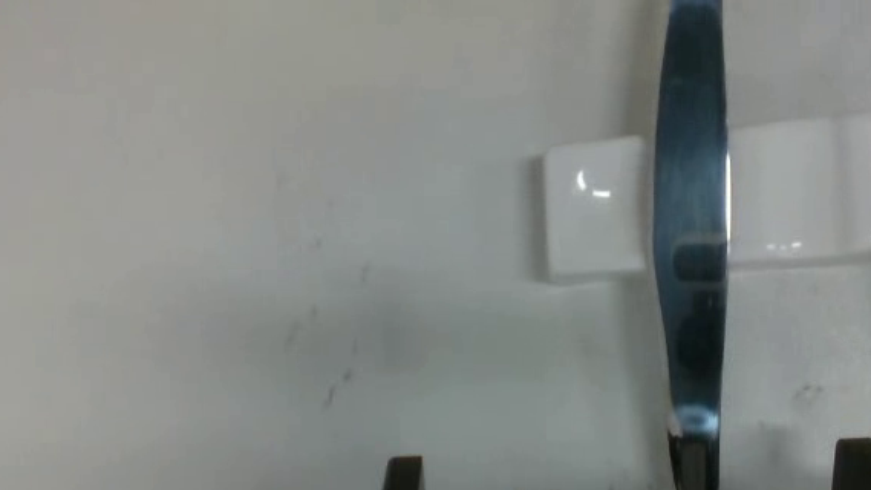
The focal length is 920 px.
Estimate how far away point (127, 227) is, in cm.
25.7
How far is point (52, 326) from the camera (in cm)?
26.1
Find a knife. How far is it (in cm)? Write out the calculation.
Location: (691, 305)
Edges: (660, 310), (726, 310)
Apparent span = 726 - 660 = 66 px
Actual span: about 1.4 cm
Distance from the camera = focal length * actual span / apparent span = 920 * 1.4 / 66 = 19.5 cm
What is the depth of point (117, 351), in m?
0.257
